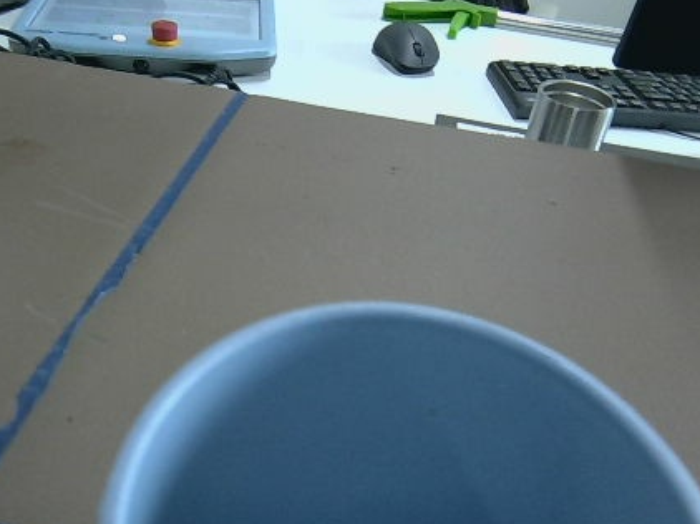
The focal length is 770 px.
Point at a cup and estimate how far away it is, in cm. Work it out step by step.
Location: (571, 113)
Edges: (535, 105), (609, 122)
Apparent size = √((609 − 535)² + (122 − 105)²) = 76 px
Real size ≈ 5.5 cm
Depth = focal length × real size ÷ apparent size = 770 × 5.5 ÷ 76 = 55.7 cm
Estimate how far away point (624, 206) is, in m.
0.484
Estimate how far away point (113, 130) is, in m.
0.512
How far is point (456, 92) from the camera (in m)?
0.881
